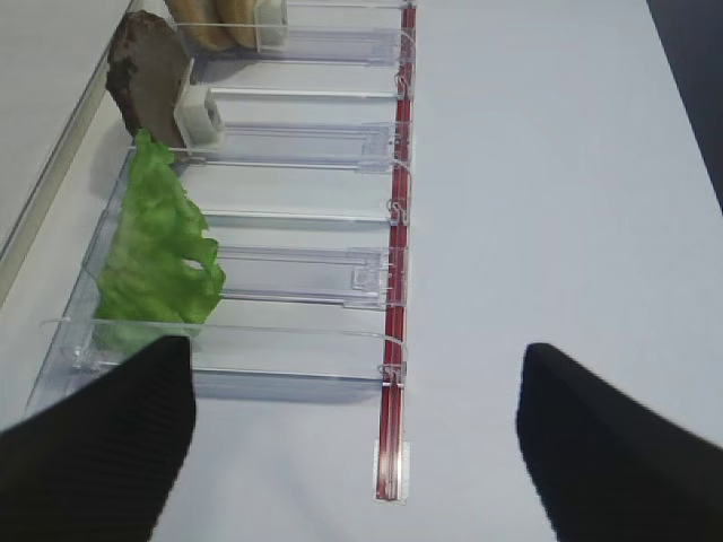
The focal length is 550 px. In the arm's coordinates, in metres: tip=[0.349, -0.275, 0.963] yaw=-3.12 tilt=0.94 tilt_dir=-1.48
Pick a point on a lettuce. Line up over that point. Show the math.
Lettuce: pixel (162, 276)
Going straight down, the gripper lands at: (394, 491)
Gap right in the picture ≈ -0.109 m
Gap up in the picture ≈ 0.091 m
Picture right, in the arm's axes = (cos(yaw), sin(yaw)) = (cos(-3.12), sin(-3.12)) = (-1.000, -0.022)
Picture up, in the arm's axes = (-sin(yaw), cos(yaw)) = (0.022, -1.000)
Move = gap right × picture right + gap up × picture up = -0.109 × (-1.000, -0.022) + 0.091 × (0.022, -1.000) = (0.111, -0.089) m
Goal = tip + move = (0.349, -0.275) + (0.111, -0.089) = (0.460, -0.364) m
Length of the move = √(0.111² + (-0.089)²) = 0.142 m
Lined up to begin with (within 0.02 m)? 0.142 ≥ 0.02, so no
